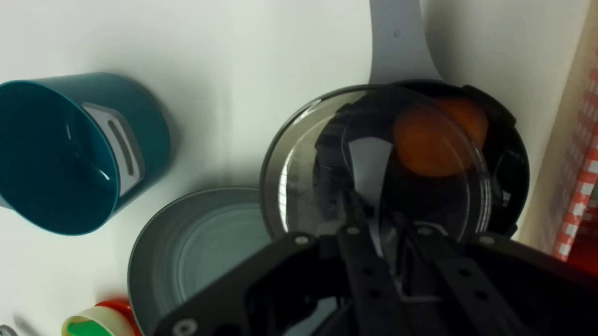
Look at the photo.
Operator: Which is nearest the camera out of the point at [292, 152] and the point at [143, 101]?
Robot: the point at [292, 152]
Operator: From this vantage point, how far off is the point at [541, 74] in centimeters? A rough figure will do.
Robot: ~24 centimeters
Operator: What is the distance between the camera and the point at [519, 247] in centimeters? A rough figure will do.
Robot: ~12 centimeters
Operator: So how far away from us is the point at [140, 131] in this picture in centimeters? A rough figure will do.
Robot: ~26 centimeters
Operator: The point at [99, 180] is how far from the camera in centimeters? A rough figure will do.
Robot: ~34 centimeters
Operator: From the camera, how far is the point at [484, 280] in centimeters? A rough figure will do.
Robot: ~9 centimeters
Operator: What's the as-the-crow-flies distance from the point at [140, 131] to the point at [519, 247] in centimeters? A rough figure will do.
Robot: ~24 centimeters
Operator: The point at [484, 280] and the point at [99, 180]: distance in centimeters? A rough figure will do.
Robot: ~34 centimeters
